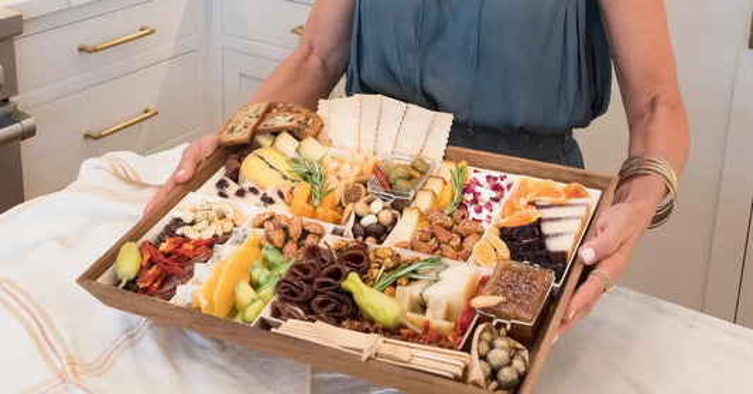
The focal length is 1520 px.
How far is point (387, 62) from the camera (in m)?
1.84
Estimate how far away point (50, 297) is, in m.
1.49
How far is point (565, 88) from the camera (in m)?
1.79
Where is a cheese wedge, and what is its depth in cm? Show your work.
Position in the image: (267, 170)
Opposite edges: (240, 164), (297, 177)
Span in pixels = sqrt((297 - 240)^2 + (177 - 164)^2) = 58 px
Physical span ≈ 6.1 cm
Distance = focal length * physical span / span in pixels = 1520 * 6.1 / 58 = 159.9 cm
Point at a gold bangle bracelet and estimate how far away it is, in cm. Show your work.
Position in the image: (657, 171)
Opposite edges: (639, 154), (670, 213)
Span in pixels = sqrt((670 - 639)^2 + (213 - 154)^2) = 67 px
Physical span ≈ 7.1 cm
Distance = focal length * physical span / span in pixels = 1520 * 7.1 / 67 = 161.1 cm
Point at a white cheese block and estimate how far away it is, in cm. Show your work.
Position in the image: (454, 288)
Opposite edges: (431, 304), (473, 269)
Span in pixels = sqrt((473 - 431)^2 + (304 - 269)^2) = 55 px
Physical span ≈ 5.1 cm
Distance = focal length * physical span / span in pixels = 1520 * 5.1 / 55 = 140.9 cm
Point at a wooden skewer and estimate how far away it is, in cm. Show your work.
Position in the image: (382, 350)
Opposite edges: (283, 326), (464, 369)
Span in pixels = sqrt((464 - 283)^2 + (369 - 326)^2) = 186 px
Physical span ≈ 16.0 cm
Distance = focal length * physical span / span in pixels = 1520 * 16.0 / 186 = 130.8 cm
